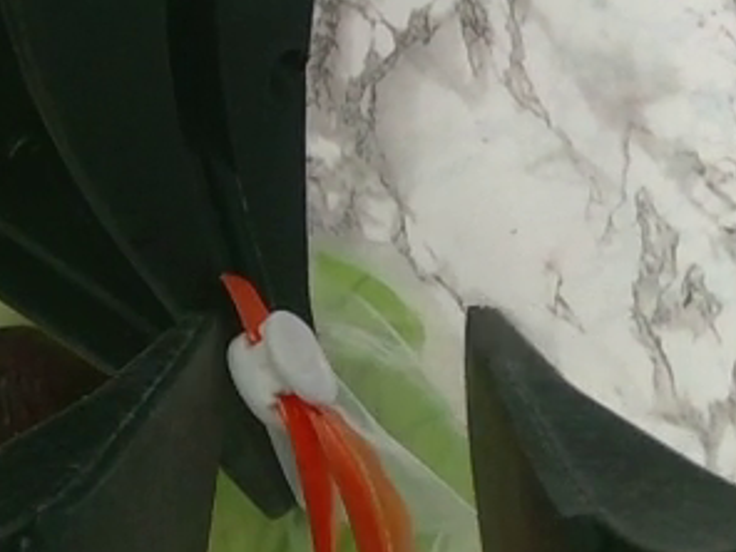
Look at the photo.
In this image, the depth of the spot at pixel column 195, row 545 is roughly 121 mm.
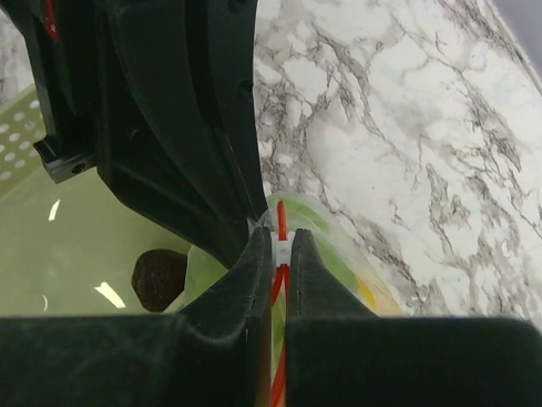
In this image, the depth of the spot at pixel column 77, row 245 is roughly 398 mm.
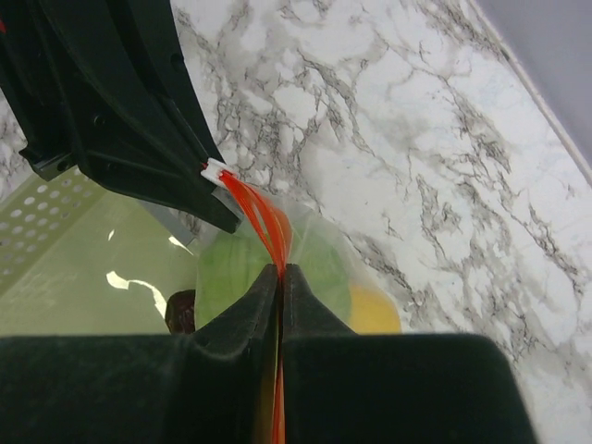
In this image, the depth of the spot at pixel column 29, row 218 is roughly 339 mm.
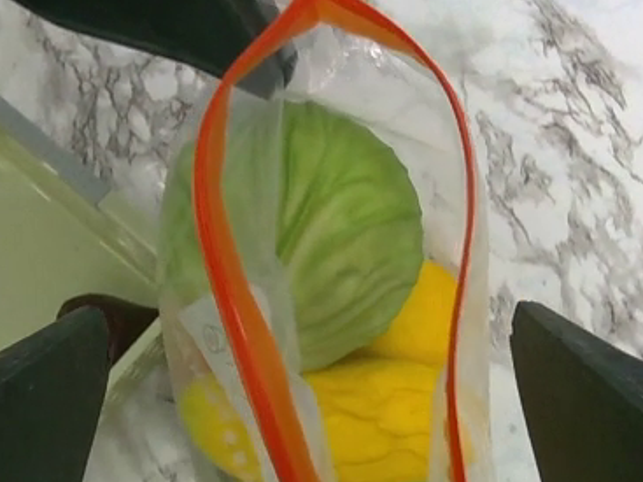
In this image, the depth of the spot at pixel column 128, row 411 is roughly 383 mm.
